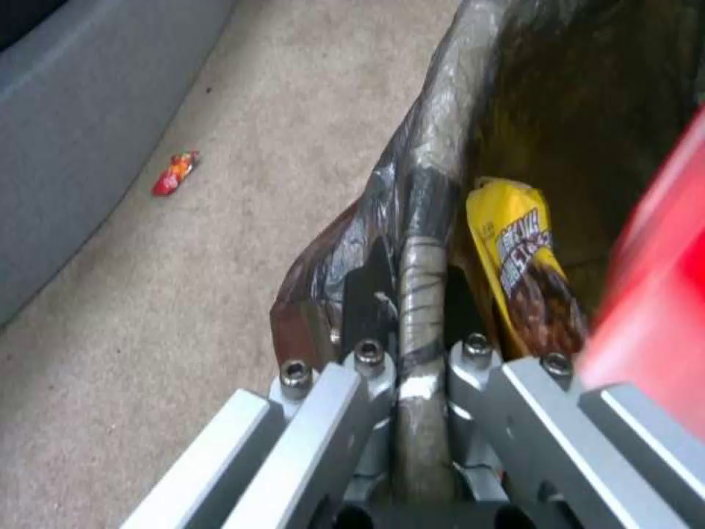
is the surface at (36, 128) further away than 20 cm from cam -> Yes
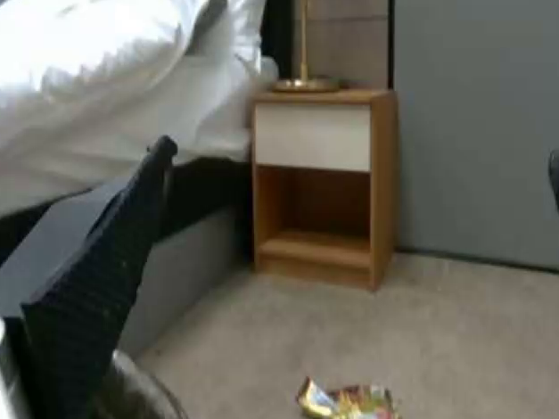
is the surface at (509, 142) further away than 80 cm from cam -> Yes
